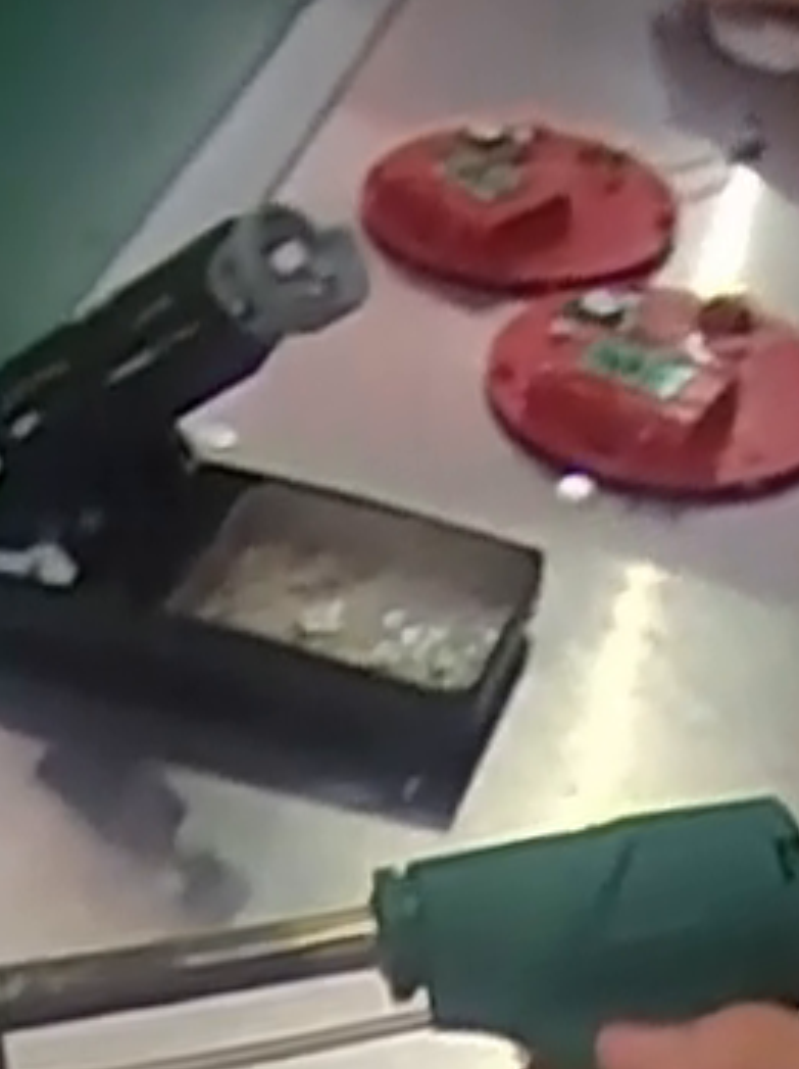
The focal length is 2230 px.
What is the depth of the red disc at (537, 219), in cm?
89.2
